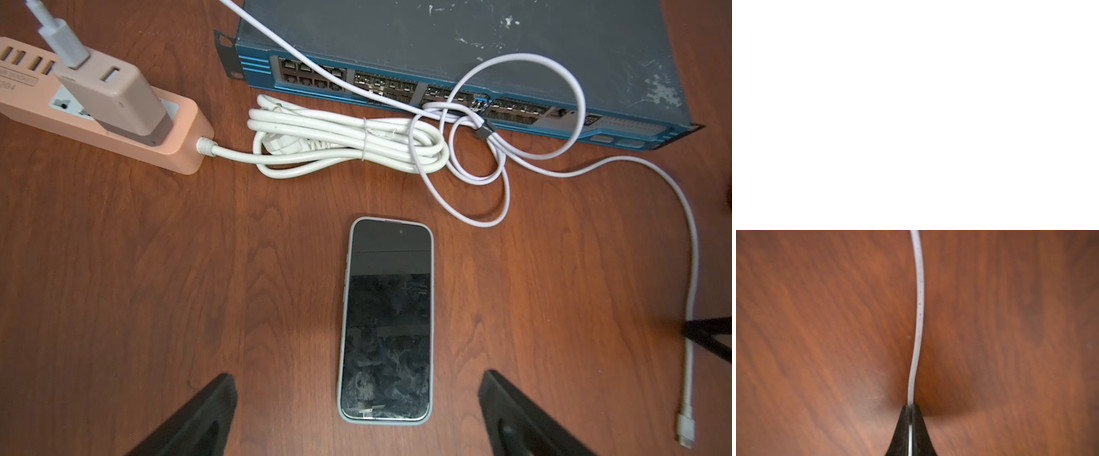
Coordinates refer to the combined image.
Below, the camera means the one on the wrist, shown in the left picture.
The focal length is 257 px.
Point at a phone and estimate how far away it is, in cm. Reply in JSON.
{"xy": [386, 324], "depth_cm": 20.6}
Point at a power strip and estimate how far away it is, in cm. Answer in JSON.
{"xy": [185, 129], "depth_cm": 19.8}
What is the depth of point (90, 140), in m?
0.203
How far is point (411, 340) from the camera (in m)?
0.206
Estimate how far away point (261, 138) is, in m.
0.220
